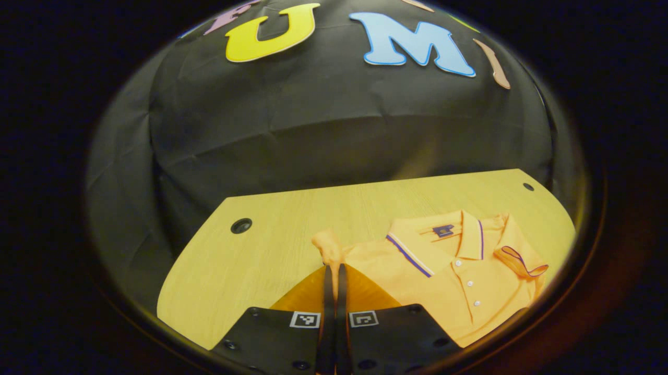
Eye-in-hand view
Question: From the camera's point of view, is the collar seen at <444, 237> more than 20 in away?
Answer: no

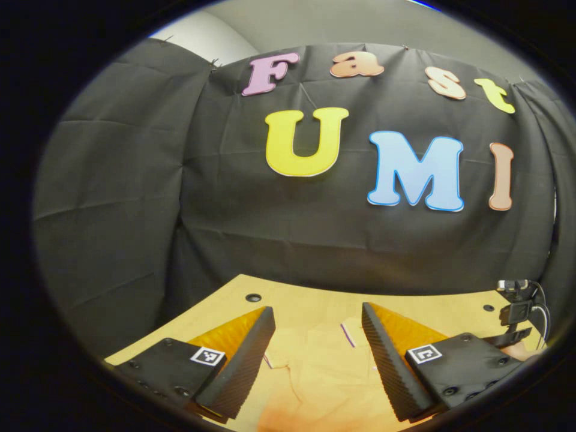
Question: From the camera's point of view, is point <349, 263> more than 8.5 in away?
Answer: yes

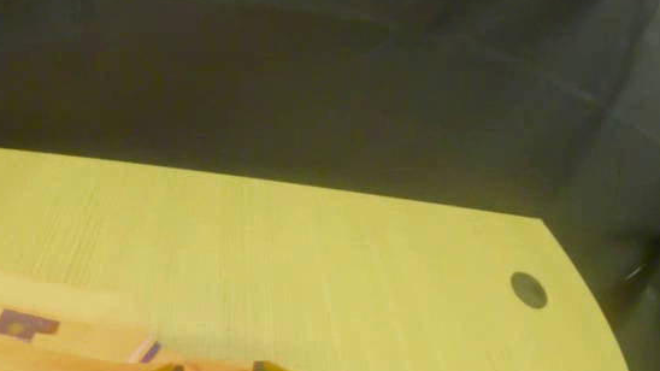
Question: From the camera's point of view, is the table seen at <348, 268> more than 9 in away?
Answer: yes

